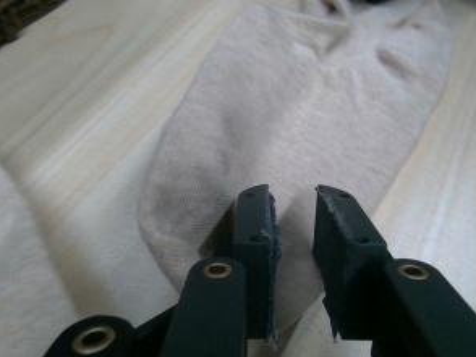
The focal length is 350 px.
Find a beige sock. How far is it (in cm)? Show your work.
Position in the image: (301, 113)
Opposite edges: (196, 76), (385, 191)
Size in the image = √((385 − 196)² + (191 − 76)²) = 221 px
True size ≈ 8.1 cm
Depth = focal length × true size / size in the image = 350 × 8.1 / 221 = 12.8 cm
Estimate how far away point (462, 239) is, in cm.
12.3
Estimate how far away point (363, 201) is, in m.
0.120
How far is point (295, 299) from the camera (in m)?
0.093
